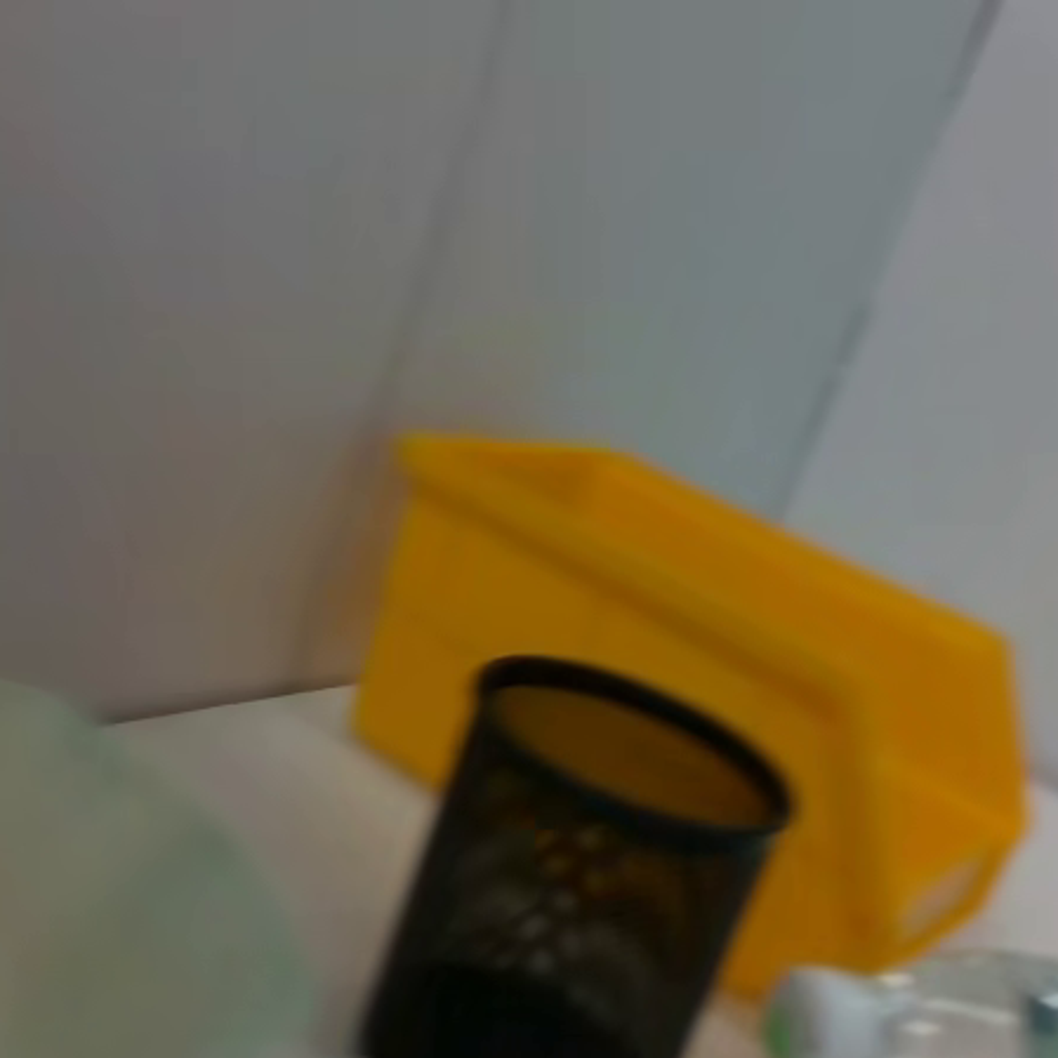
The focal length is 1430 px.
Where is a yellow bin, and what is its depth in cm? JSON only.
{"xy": [540, 547], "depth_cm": 46.8}
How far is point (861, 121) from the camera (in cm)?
72.3
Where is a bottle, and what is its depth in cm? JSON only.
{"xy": [986, 1037], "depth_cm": 38.8}
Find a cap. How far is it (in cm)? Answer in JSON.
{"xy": [828, 1014], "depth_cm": 37.6}
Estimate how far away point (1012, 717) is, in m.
0.51
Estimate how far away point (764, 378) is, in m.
0.78
